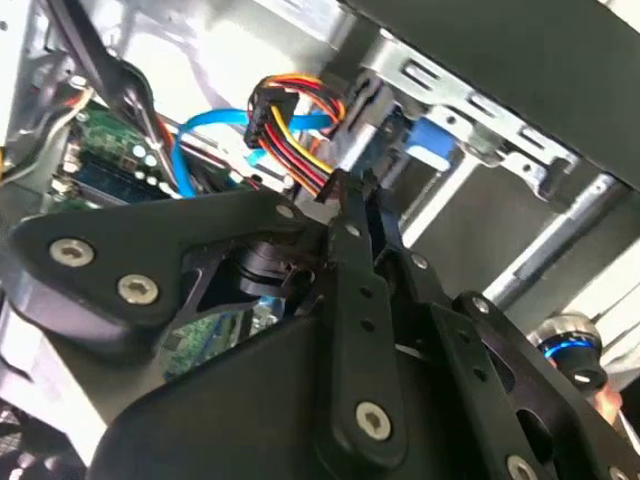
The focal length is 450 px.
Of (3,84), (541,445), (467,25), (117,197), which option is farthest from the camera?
(117,197)

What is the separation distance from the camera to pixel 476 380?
8.1 cm

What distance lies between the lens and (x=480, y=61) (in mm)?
130

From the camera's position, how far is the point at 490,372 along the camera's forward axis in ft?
0.279

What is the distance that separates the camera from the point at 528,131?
0.145 m

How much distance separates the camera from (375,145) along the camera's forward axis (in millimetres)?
175

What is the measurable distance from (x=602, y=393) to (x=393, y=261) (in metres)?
0.403

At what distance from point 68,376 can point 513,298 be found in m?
0.165

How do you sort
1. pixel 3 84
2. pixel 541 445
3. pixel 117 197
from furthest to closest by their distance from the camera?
pixel 117 197 → pixel 3 84 → pixel 541 445

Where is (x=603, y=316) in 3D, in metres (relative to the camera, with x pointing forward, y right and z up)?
(0.421, 0.273, -0.074)

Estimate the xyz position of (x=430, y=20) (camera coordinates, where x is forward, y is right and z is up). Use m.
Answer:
(0.124, 0.032, 0.063)

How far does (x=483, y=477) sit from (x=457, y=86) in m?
0.112

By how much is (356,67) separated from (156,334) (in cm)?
10.3

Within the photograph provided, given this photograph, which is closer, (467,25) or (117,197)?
(467,25)

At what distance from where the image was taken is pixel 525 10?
12.1 cm

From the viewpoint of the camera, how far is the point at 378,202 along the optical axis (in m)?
0.145

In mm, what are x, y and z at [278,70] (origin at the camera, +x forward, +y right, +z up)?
(300, -28, 116)

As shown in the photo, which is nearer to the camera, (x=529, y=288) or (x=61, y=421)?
(x=61, y=421)

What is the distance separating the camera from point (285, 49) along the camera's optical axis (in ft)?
0.960

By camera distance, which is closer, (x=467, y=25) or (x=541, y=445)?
(x=541, y=445)

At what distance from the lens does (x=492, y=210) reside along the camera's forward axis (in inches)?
9.50
